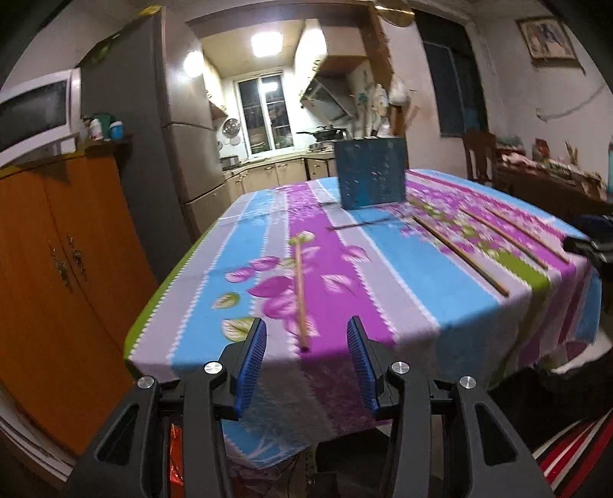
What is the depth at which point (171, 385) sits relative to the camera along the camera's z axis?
0.216 feet

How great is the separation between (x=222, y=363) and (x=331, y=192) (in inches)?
23.32

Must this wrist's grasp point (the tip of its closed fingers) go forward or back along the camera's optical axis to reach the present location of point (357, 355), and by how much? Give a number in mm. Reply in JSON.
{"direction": "back", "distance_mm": 38}

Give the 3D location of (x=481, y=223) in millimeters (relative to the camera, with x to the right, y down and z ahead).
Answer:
(298, -64, 318)

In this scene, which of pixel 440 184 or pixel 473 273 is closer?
pixel 473 273

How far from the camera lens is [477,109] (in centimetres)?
150.1

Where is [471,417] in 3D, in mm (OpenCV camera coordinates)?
(48, 45, 44)

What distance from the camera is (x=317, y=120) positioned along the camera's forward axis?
314.9 centimetres

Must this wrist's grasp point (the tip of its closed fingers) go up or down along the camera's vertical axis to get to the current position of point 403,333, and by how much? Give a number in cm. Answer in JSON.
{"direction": "down", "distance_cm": 2.2}

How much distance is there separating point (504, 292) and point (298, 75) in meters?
3.507

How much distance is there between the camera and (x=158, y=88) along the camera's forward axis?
0.630m

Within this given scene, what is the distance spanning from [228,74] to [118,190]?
317.7 cm

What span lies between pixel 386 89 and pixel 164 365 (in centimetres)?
197.0

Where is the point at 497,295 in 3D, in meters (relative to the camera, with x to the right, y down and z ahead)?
(0.188, 0.033, 0.173)

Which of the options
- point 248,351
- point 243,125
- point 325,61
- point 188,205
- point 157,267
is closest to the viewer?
point 248,351

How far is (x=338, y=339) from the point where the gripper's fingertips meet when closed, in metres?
0.060

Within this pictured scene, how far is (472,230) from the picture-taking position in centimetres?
29.7

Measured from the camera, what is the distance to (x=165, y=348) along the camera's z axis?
19.0 centimetres

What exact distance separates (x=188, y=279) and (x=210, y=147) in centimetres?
110.3

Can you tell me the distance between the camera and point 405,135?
1.453 metres

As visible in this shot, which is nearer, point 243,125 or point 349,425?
point 349,425

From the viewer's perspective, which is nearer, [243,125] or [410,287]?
[410,287]

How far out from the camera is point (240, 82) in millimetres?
2828

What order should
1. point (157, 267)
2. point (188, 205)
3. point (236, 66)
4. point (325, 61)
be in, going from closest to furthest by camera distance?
1. point (188, 205)
2. point (157, 267)
3. point (325, 61)
4. point (236, 66)

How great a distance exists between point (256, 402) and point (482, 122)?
9.037 ft

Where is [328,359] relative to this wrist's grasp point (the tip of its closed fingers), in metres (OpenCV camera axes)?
(0.017, 0.040, 0.036)

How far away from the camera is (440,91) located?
4.461 feet
